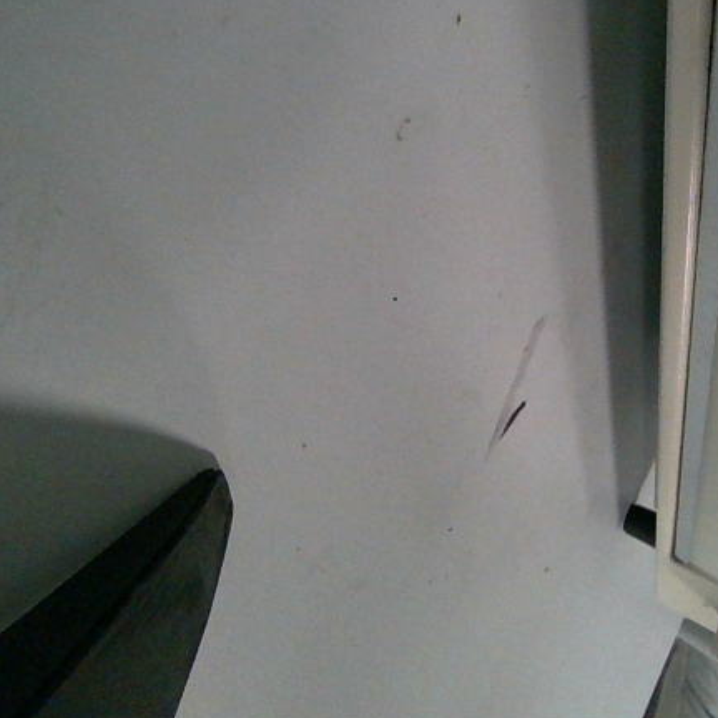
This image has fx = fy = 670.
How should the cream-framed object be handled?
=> Grip it gently by its frame.
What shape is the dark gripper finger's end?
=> Tapered, with a rounded tip.
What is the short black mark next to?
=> It is next to a longer, faint grey streak on the pale surface.
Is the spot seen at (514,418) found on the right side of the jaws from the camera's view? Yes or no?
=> yes
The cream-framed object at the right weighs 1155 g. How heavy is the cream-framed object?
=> 1155 g
